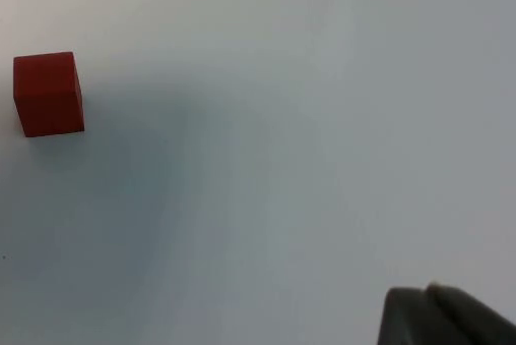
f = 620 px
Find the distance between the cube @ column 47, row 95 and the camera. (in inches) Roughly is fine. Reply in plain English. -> The cube @ column 47, row 95 has a depth from the camera of 19 in.
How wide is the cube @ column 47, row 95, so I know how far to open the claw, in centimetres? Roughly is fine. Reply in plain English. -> Side to side, the width of the cube @ column 47, row 95 is about 5 cm.
